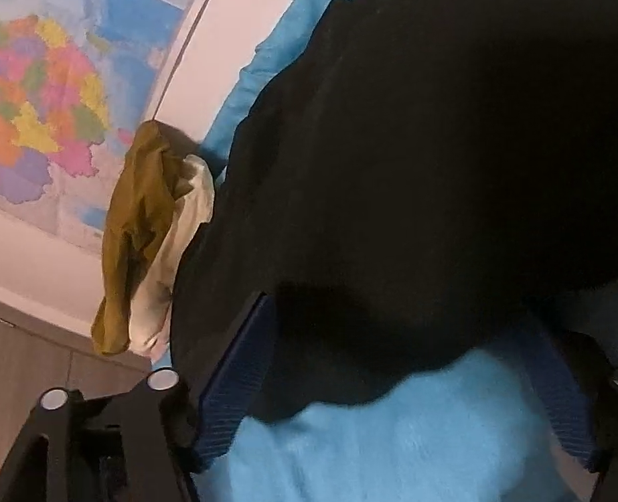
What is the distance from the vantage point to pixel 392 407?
16.8cm

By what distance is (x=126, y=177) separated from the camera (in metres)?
0.564

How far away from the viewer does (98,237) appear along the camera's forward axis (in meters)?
0.968

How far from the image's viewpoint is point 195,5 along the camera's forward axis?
441mm

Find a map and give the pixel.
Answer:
[49,29]

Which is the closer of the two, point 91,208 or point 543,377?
point 543,377

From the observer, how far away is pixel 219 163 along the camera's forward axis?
0.653 m

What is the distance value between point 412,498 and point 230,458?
215 millimetres

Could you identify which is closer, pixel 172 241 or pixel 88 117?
pixel 172 241

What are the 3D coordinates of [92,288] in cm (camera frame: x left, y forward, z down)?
(74.8, 128.0, 15.1)

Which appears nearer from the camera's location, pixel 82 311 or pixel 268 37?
pixel 268 37

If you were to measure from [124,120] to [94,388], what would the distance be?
54.28 inches

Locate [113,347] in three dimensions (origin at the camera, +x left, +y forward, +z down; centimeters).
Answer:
(37.7, 71.3, 19.1)

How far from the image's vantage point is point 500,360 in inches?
5.14

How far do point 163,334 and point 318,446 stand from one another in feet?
1.622

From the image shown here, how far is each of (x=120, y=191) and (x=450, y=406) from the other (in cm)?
54.6

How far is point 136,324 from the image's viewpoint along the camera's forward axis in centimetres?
60.5

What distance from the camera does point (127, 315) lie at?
59.7 cm
